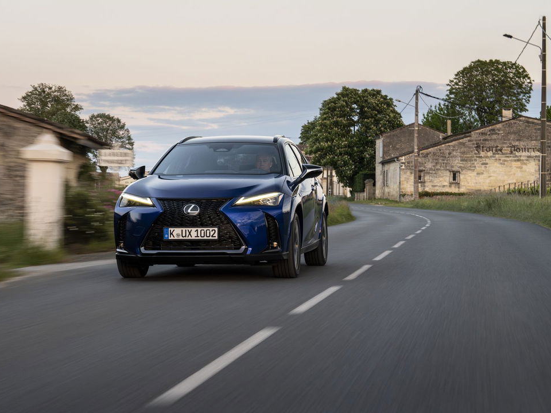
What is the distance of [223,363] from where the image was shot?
15.8 ft

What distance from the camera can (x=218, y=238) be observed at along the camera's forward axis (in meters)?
8.67

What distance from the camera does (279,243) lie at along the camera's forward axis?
8.89 meters

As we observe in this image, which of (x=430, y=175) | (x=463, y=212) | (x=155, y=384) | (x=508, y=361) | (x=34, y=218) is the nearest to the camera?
(x=155, y=384)

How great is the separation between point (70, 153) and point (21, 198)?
5.79 meters

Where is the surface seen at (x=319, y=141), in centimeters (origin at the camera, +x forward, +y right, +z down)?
(7803, 439, -653)

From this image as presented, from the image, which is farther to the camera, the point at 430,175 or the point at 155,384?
the point at 430,175

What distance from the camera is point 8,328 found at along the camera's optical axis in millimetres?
5913

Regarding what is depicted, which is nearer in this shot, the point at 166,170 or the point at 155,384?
the point at 155,384

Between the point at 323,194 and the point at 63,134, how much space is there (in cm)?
702

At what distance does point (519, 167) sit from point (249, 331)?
223ft

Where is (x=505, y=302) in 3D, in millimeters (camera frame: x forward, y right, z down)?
(7929, 2315, 964)

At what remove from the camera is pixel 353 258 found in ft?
42.2

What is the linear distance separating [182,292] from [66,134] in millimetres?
9305

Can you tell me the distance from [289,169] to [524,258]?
17.2 feet

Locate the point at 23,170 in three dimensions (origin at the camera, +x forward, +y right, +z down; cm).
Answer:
(1738, -573, -83)

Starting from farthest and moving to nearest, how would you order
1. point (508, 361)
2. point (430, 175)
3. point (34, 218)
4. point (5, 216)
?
point (430, 175), point (5, 216), point (34, 218), point (508, 361)

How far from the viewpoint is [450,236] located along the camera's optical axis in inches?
768

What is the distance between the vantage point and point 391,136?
76.7 metres

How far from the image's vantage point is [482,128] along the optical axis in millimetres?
69840

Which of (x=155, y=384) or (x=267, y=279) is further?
(x=267, y=279)

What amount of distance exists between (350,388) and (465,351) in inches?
55.3

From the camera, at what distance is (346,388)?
4.25 meters
